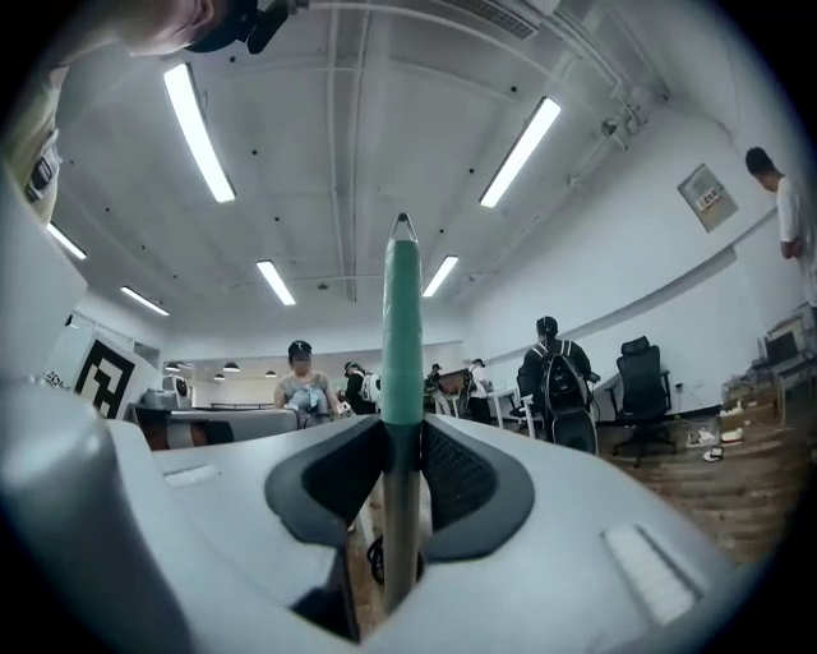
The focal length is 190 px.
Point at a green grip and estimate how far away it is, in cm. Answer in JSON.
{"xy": [401, 378], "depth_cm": 9.4}
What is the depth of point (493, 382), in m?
4.066
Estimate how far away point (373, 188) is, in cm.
218.8
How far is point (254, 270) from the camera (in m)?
3.240
